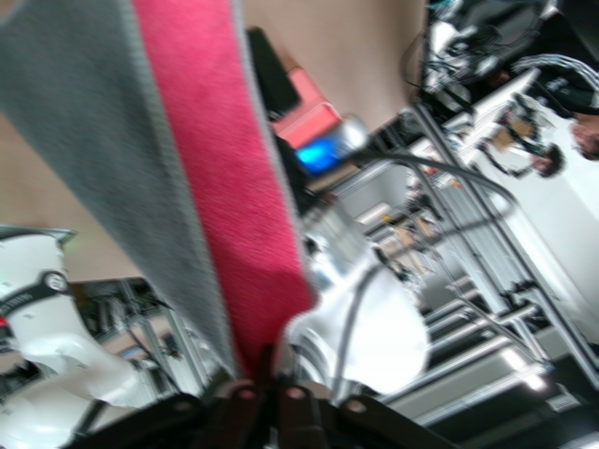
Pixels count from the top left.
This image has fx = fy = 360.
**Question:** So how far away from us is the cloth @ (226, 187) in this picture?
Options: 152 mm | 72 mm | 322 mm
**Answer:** 152 mm

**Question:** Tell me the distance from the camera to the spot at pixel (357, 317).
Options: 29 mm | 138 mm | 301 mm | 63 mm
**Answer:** 301 mm

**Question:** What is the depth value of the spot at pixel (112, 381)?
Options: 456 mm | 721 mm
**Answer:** 721 mm

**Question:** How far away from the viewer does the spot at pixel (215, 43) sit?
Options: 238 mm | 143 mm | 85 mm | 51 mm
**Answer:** 143 mm

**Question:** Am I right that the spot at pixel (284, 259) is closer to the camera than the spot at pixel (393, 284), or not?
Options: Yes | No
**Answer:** Yes

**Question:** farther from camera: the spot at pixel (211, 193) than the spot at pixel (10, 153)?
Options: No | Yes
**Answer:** No

